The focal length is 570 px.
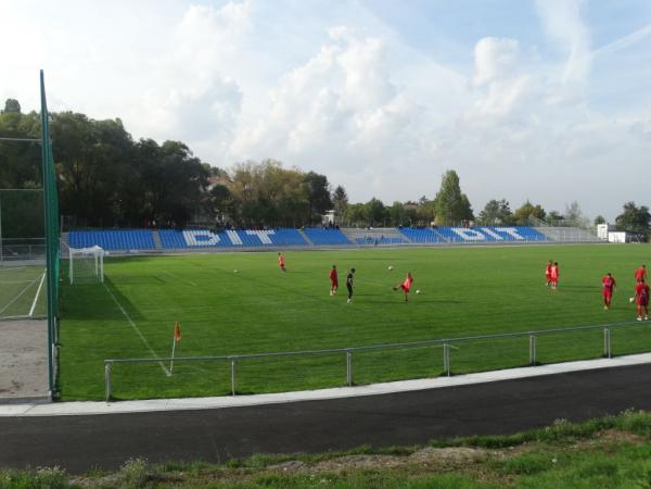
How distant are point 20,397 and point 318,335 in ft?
29.3

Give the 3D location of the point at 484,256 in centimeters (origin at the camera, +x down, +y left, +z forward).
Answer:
(121, -1537, 5534)

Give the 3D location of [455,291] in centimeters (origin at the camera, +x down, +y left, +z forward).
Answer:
(232, -638, 2819)

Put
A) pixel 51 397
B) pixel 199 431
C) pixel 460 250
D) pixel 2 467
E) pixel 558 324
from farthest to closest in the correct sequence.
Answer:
pixel 460 250, pixel 558 324, pixel 51 397, pixel 199 431, pixel 2 467

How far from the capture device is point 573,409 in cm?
1048

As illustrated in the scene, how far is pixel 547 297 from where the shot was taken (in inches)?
1023

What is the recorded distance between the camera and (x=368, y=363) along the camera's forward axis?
47.8 feet

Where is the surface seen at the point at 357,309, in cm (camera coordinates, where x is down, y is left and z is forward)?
(263, -130, 2328)

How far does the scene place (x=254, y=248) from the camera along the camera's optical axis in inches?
3088

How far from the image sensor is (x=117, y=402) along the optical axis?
11.2 m

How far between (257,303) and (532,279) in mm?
16951

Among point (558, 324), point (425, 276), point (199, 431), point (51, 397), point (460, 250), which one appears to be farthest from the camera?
point (460, 250)

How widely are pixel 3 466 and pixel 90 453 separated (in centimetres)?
113

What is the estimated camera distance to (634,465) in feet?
21.4

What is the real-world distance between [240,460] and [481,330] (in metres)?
12.2

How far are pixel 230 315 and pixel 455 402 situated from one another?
41.6 ft

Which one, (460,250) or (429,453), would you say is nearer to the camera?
(429,453)

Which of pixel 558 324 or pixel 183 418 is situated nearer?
pixel 183 418

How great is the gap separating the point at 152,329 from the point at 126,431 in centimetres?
1038

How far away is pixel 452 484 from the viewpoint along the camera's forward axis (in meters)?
6.39

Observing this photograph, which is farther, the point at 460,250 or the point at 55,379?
the point at 460,250

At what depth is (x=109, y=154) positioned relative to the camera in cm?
7800

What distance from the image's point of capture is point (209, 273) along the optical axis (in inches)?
1574
